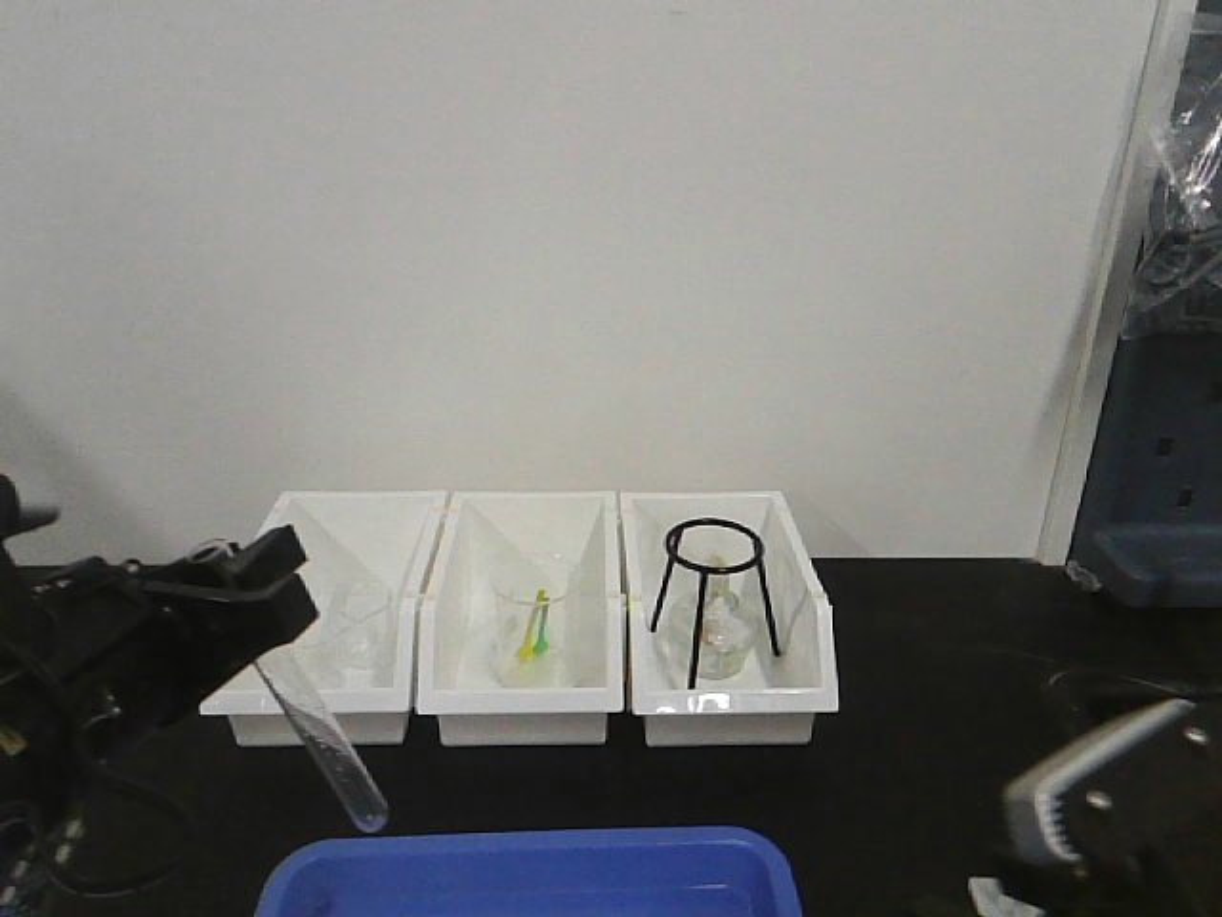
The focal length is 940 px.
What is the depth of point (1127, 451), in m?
0.91
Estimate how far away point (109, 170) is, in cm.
81.7
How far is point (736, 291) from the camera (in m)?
0.87
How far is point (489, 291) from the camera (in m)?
0.87
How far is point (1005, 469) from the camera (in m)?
0.96
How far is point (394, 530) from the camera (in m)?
0.89
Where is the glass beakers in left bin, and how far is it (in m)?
(361, 598), 0.903 m
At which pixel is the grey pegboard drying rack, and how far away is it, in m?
(1146, 524), 0.944 m
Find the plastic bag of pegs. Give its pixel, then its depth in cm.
(1173, 293), 78.1 cm
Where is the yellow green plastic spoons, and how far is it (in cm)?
(535, 642), 82.2 cm
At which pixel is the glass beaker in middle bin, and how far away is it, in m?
(518, 591), 0.905 m
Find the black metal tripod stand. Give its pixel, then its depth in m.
(673, 539), 0.885 m
